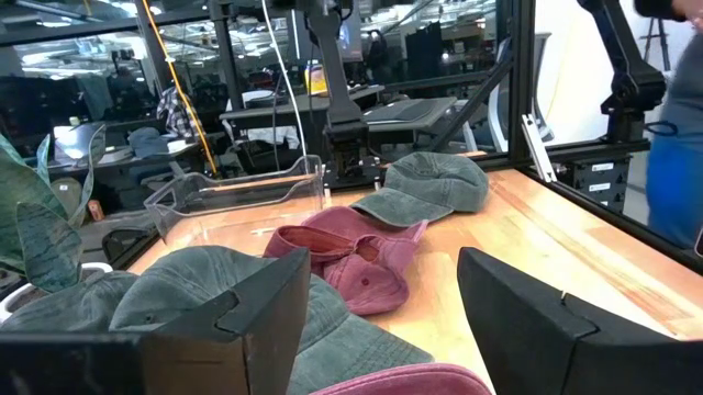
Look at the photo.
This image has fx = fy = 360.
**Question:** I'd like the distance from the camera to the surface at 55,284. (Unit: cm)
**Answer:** 34.6 cm.

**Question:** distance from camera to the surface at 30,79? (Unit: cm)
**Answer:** 346.7 cm.

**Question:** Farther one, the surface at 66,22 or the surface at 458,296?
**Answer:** The surface at 66,22.

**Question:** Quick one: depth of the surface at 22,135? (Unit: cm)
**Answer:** 359.5 cm.

